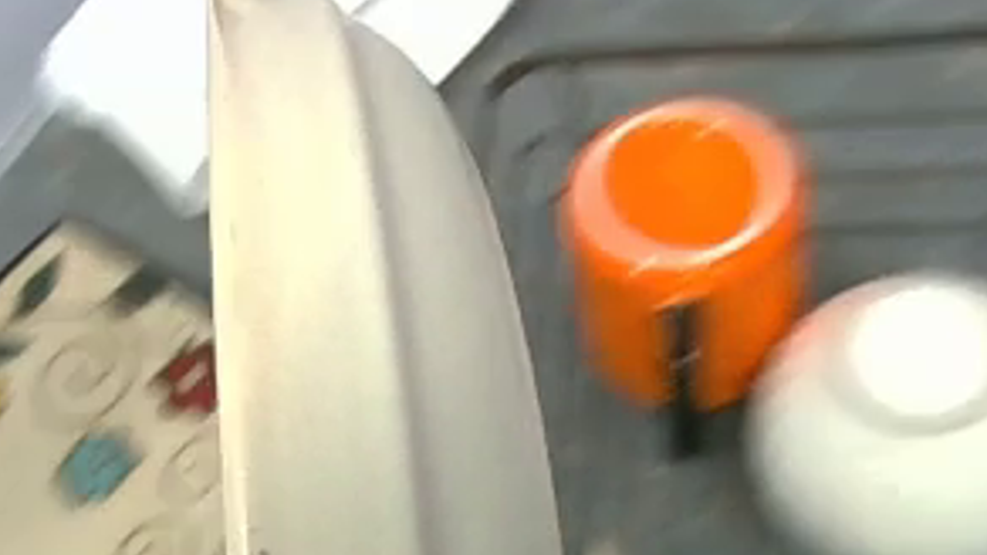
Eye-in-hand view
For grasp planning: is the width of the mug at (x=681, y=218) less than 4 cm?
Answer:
Nope
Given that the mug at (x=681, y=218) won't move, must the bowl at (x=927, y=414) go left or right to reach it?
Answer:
Left
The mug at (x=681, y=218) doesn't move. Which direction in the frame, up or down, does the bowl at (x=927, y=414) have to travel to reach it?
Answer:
Up
